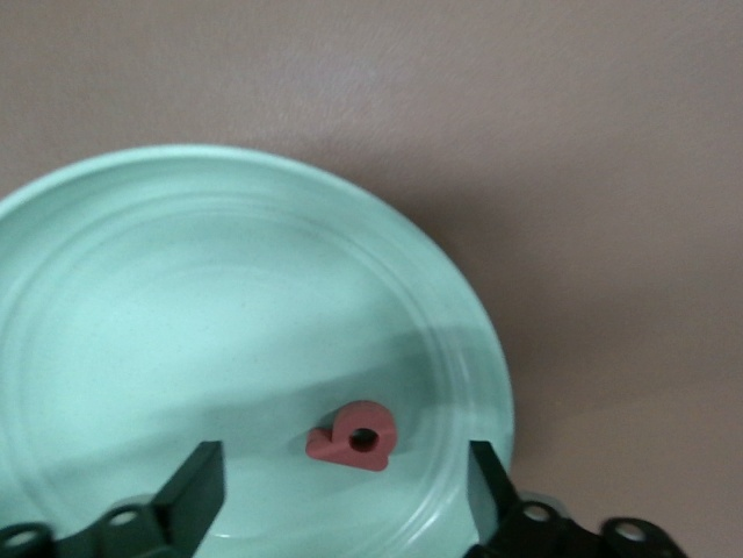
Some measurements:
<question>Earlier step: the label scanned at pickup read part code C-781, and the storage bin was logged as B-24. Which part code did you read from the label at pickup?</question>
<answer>The part code was C-781.</answer>
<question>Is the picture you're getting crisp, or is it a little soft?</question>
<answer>It's a little soft and slightly blurry.</answer>
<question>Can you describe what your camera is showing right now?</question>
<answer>I see a small reddish piece with a round hole lying on a pale green plate on a plain brownish surface, with my two dark gripper fingers at the bottom of the view.</answer>
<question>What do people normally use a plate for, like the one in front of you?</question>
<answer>A plate is normally used for serving and eating food.</answer>
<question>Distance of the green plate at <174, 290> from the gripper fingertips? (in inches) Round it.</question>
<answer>3 inches.</answer>
